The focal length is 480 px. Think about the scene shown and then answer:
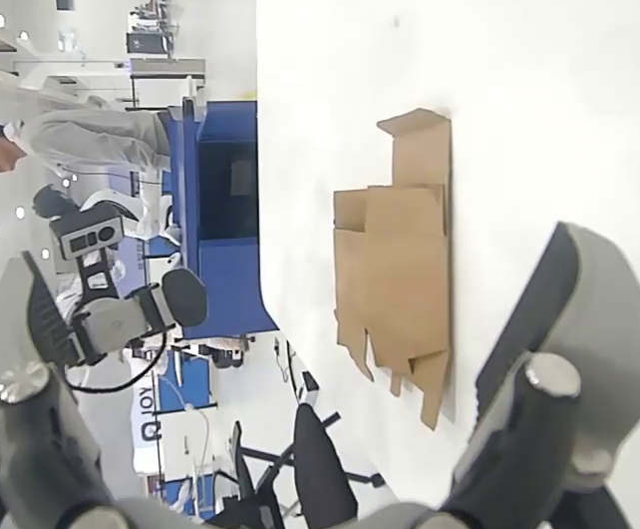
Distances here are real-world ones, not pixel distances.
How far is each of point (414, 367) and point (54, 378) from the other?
1.045 feet

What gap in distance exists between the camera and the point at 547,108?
24.8 centimetres

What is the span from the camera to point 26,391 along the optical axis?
0.256 feet

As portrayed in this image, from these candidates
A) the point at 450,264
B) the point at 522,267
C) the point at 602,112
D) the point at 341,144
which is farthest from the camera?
the point at 341,144

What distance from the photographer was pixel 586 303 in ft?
0.272

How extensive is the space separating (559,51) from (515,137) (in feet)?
0.159

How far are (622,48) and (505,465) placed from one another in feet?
0.686

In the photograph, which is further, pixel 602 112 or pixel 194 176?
pixel 194 176

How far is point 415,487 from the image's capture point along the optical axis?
0.411 meters

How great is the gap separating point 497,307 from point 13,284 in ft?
0.870

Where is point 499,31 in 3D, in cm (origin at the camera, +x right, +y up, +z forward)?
(10.5, 13.3, 27.1)

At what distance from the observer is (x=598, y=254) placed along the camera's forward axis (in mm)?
89

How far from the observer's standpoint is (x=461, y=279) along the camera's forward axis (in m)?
0.328

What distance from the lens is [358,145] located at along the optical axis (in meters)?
0.453

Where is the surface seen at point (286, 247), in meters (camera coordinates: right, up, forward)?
(-0.037, 0.029, 0.704)

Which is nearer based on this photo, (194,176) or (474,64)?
(474,64)

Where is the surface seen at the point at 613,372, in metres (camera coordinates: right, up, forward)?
(0.047, -0.017, 0.081)

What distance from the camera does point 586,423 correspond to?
8.1 cm

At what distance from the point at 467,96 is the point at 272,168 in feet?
1.540

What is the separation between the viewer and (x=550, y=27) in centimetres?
23.9

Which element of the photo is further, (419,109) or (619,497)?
(419,109)

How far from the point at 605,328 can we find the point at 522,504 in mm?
31

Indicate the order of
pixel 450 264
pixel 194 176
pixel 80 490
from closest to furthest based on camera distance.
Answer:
pixel 80 490 < pixel 450 264 < pixel 194 176
